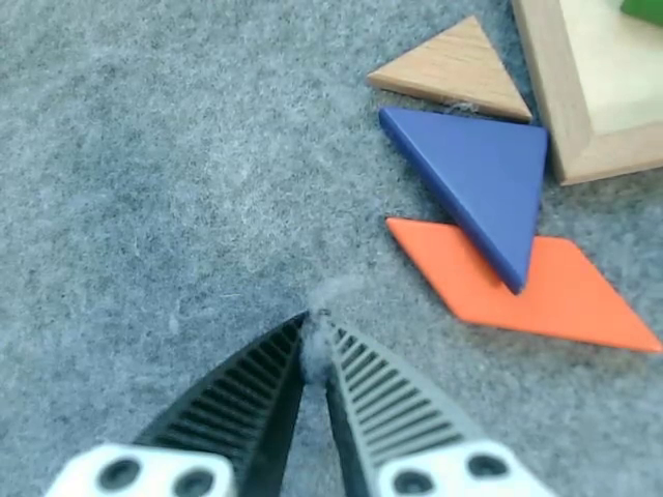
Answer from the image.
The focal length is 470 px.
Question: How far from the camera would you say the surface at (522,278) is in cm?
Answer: 11.2cm

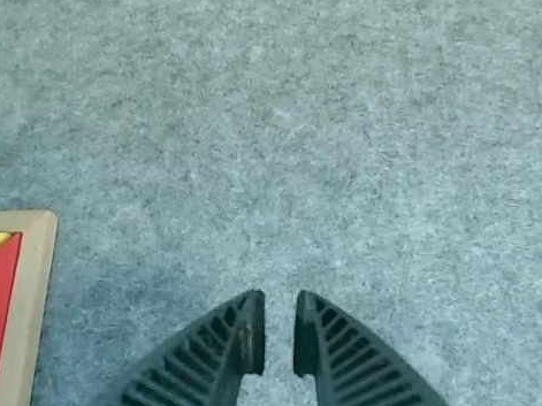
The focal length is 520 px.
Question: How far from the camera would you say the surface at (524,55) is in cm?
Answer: 25.2cm

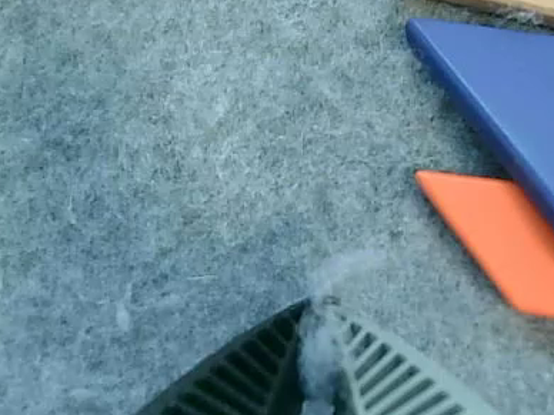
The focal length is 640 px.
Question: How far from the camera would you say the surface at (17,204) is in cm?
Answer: 17.1cm

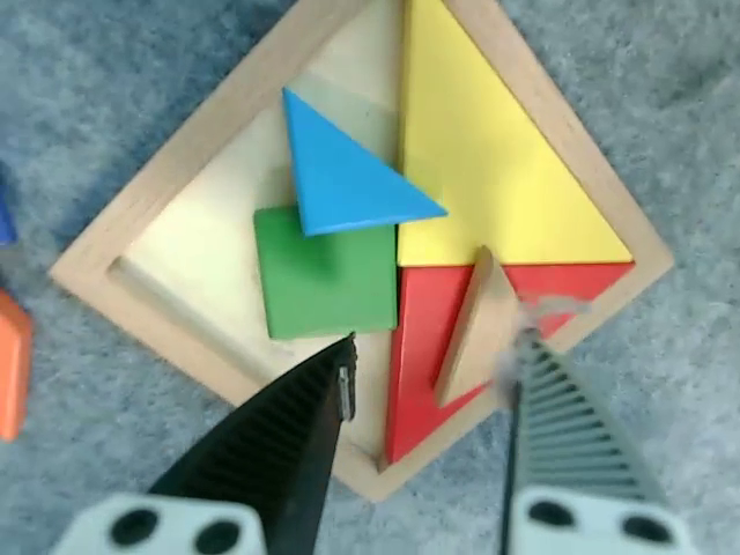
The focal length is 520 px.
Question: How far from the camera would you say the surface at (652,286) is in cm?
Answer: 16.6cm

